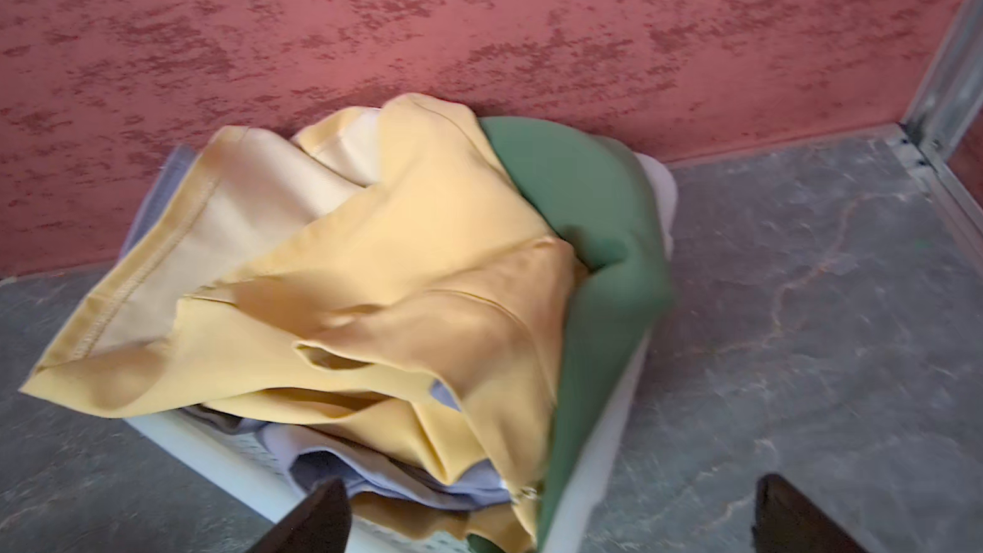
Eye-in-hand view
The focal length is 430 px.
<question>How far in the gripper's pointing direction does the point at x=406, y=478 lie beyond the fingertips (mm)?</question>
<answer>90 millimetres</answer>
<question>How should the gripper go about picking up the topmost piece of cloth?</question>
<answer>Pinch a raised fold and lift slowly, so the pieces tucked around it don't get dragged along.</answer>
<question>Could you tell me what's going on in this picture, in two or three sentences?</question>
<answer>A pale container filled with crumpled fabric sits on a grey, marble-patterned surface in front of a mottled red wall. Two dark gripper tips show at the bottom edge, and a metal frame is visible in the upper right corner.</answer>
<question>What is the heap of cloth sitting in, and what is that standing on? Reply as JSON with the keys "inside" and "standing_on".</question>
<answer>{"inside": "a pale container", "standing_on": "a grey marble-patterned surface"}</answer>
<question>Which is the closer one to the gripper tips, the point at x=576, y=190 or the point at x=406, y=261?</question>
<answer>the point at x=576, y=190</answer>
